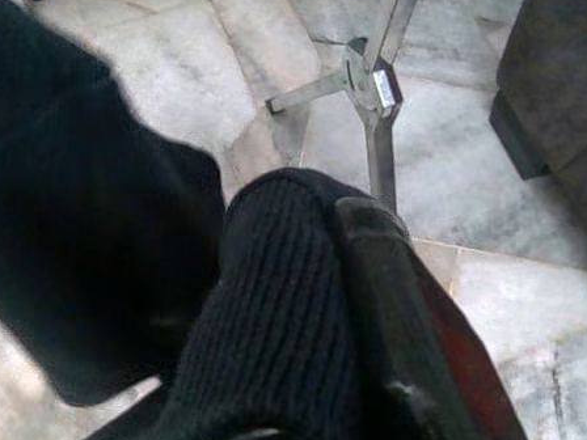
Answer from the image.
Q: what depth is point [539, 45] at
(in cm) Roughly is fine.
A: approximately 68 cm
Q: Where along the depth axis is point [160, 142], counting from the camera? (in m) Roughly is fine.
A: approximately 0.12 m
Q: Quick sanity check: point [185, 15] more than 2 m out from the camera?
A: nope
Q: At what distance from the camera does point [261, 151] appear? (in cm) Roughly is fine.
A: approximately 81 cm
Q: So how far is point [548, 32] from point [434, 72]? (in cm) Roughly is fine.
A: approximately 24 cm
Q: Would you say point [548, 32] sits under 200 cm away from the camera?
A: yep
